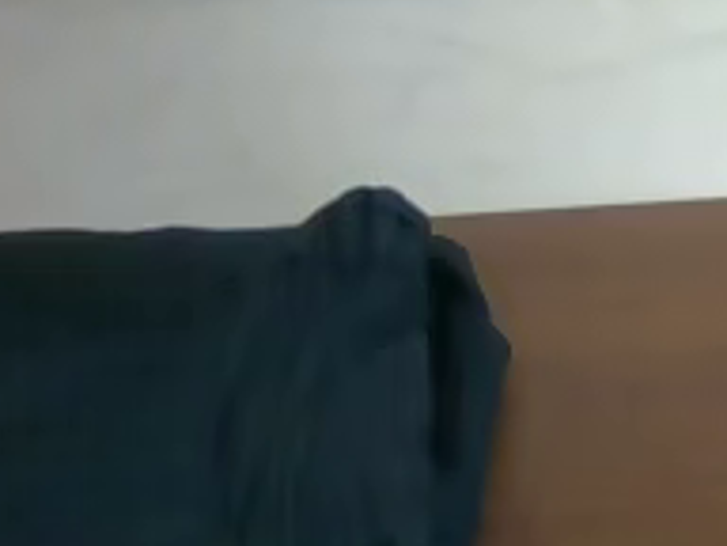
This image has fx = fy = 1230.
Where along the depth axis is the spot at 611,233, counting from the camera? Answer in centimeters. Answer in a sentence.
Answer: The estimated depth of the spot at 611,233 from the camera is 58 cm.
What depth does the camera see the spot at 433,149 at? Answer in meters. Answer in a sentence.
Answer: The distance between the lens and the spot at 433,149 is 0.62 m.
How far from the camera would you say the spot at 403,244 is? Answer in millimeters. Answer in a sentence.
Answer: The estimated depth of the spot at 403,244 from the camera is 498 mm.
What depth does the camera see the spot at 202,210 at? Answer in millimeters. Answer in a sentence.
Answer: The camera sees the spot at 202,210 at a depth of 653 mm.
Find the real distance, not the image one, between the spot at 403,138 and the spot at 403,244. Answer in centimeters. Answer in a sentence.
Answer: distance from the spot at 403,138 to the spot at 403,244 is roughly 13 cm
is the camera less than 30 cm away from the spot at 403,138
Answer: no
